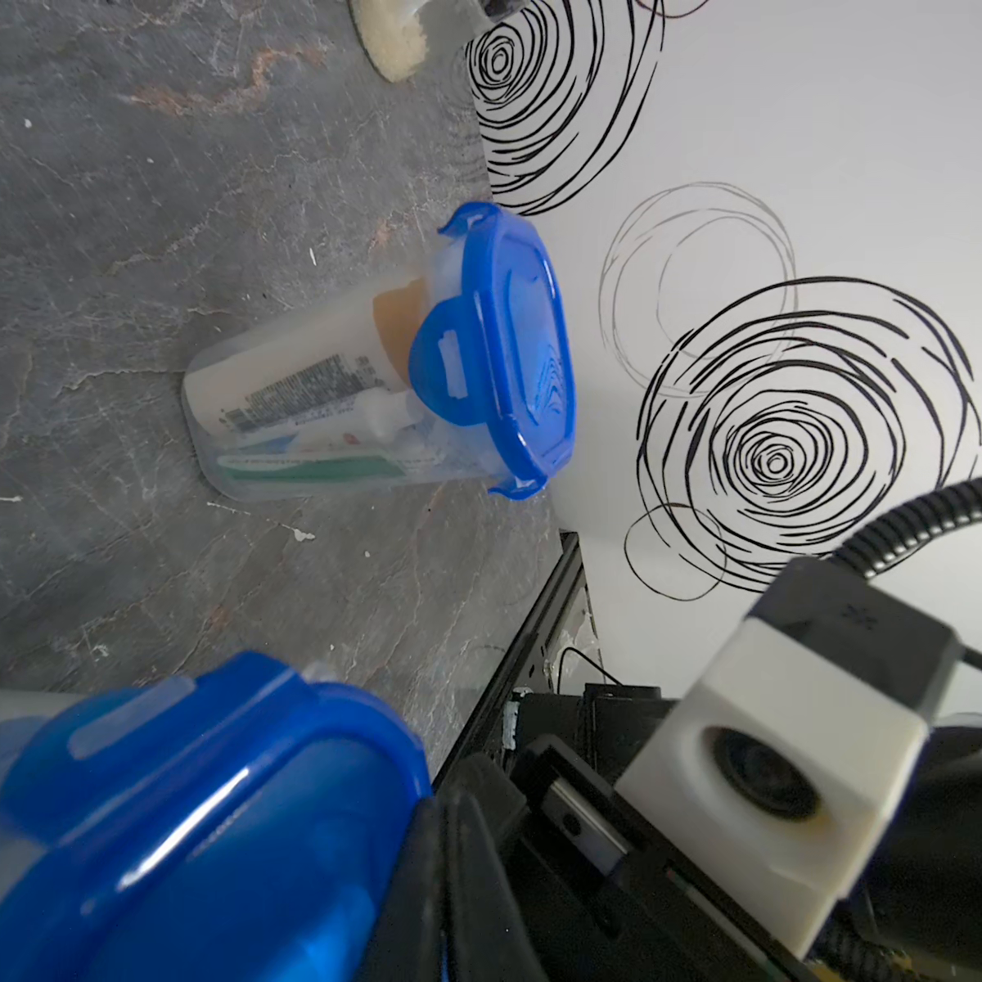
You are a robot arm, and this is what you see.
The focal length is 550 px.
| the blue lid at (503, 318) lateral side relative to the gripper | right |
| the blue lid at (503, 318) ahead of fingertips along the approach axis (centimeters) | 10.4 |
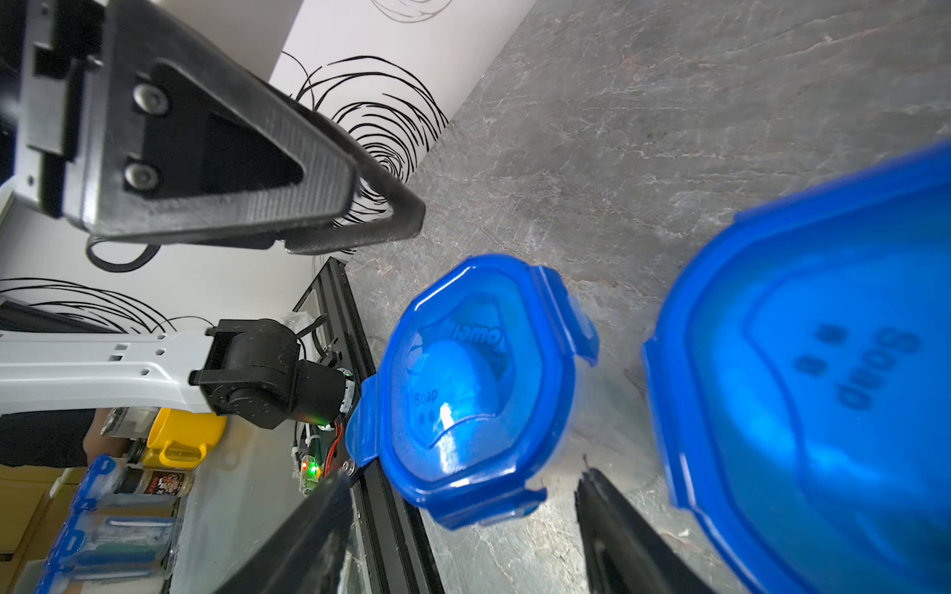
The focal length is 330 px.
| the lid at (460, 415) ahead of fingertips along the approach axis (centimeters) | 1.9 |
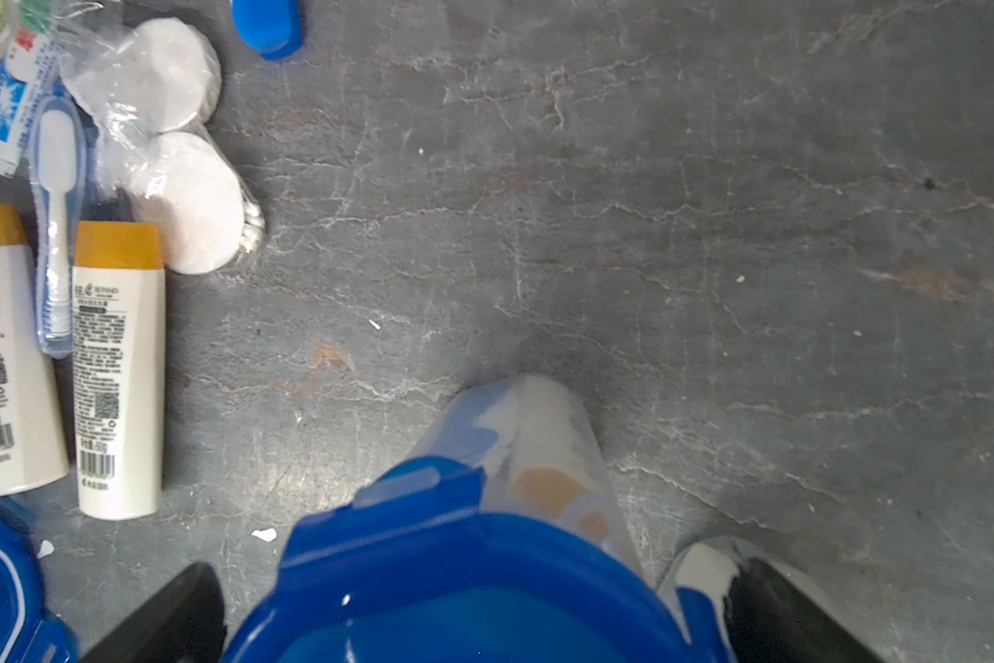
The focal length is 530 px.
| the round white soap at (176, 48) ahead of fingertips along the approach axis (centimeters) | 17.9 |
